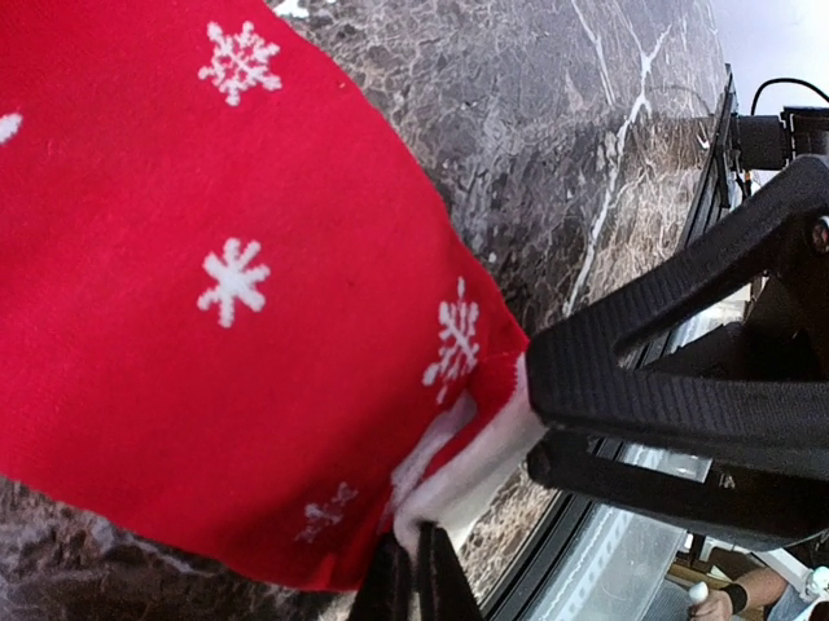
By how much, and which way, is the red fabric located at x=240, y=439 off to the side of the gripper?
Left by 1.1 in.

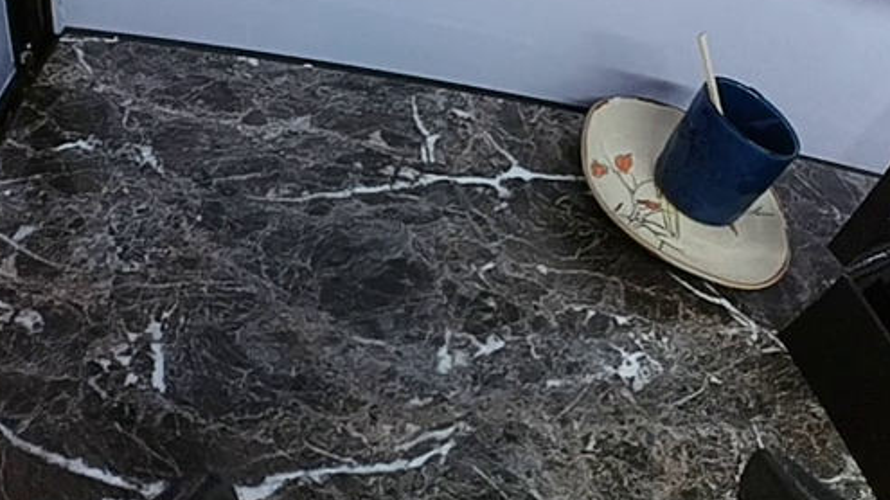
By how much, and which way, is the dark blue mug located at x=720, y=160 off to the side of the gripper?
Right by 6.8 in.

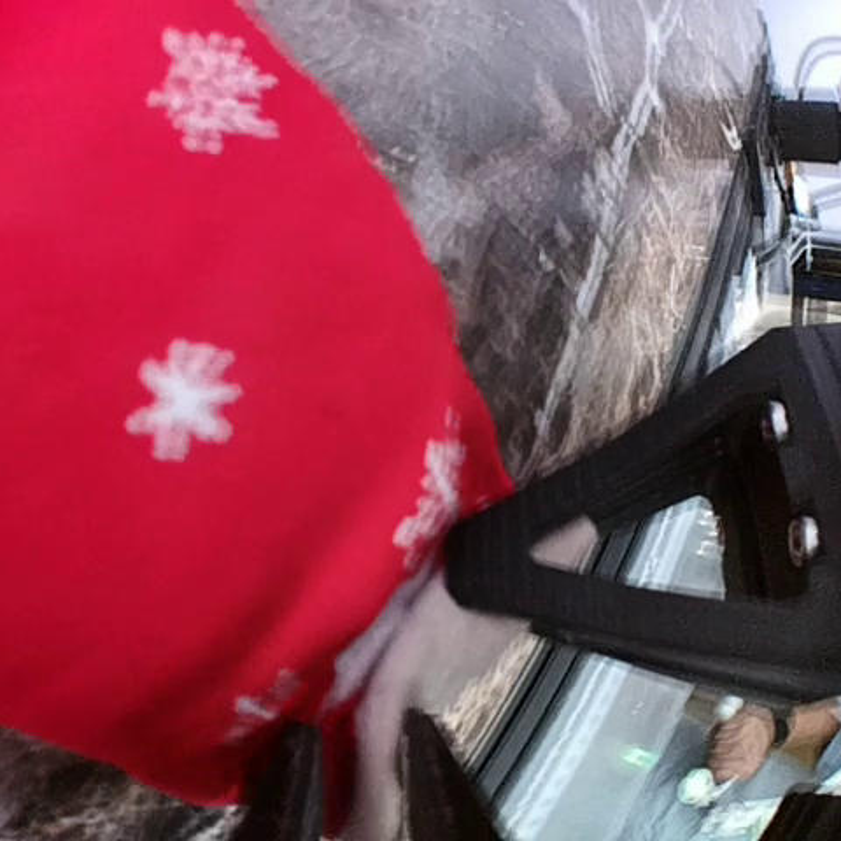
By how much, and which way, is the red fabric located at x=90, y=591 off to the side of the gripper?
Left by 1.2 in.

